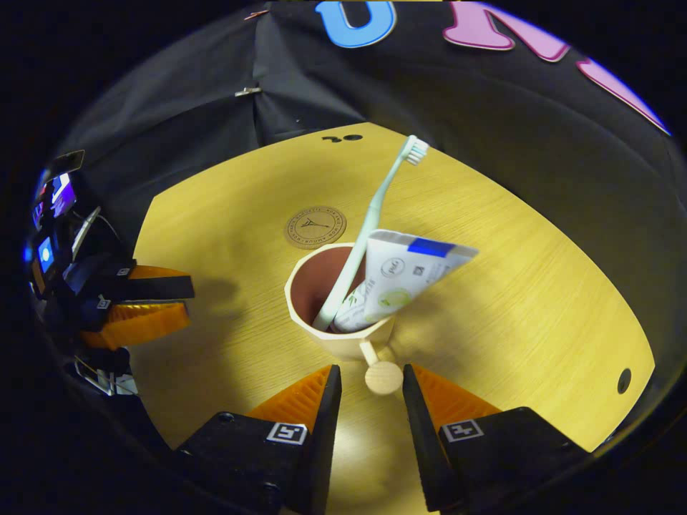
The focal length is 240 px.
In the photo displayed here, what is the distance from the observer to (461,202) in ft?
1.06

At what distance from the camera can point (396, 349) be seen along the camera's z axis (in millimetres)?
198

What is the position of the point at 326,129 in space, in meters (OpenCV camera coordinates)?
(-0.078, -0.559, 0.755)

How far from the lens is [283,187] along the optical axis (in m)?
0.41

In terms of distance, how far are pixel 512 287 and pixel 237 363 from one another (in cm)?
32.8

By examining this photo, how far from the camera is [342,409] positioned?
0.16 meters

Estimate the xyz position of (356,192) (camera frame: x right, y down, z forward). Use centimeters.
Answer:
(2.0, -12.3, 37.0)

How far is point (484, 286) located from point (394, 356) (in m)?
0.14

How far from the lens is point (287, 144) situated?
0.59 meters

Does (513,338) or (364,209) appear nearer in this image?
(513,338)

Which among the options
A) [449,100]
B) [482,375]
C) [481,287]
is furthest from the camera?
[449,100]

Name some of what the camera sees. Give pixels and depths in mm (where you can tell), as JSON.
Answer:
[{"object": "toothbrush", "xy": [373, 211]}, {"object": "cup", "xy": [305, 319]}, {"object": "coaster", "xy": [314, 227], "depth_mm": 323}]

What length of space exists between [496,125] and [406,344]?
1.339 ft

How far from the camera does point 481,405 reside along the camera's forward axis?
71mm

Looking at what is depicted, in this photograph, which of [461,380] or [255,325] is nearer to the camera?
[461,380]

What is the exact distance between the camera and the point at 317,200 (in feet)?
1.21

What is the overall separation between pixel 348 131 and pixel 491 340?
2.242 feet

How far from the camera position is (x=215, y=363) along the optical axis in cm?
20.5
